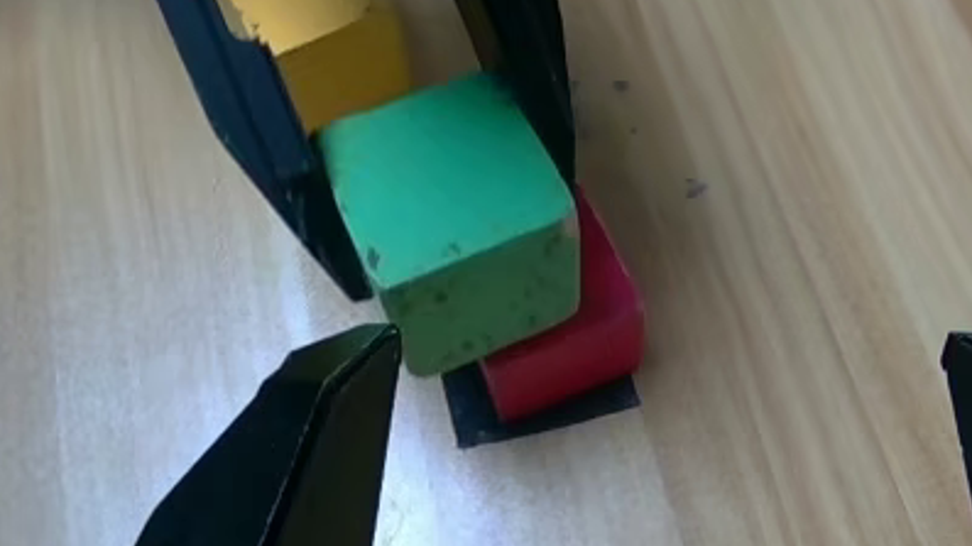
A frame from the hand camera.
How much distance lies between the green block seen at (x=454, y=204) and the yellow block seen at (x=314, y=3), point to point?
About 11.7 centimetres
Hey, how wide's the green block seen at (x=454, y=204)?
About 4.2 centimetres
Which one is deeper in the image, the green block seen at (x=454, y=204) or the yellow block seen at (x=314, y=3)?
The yellow block
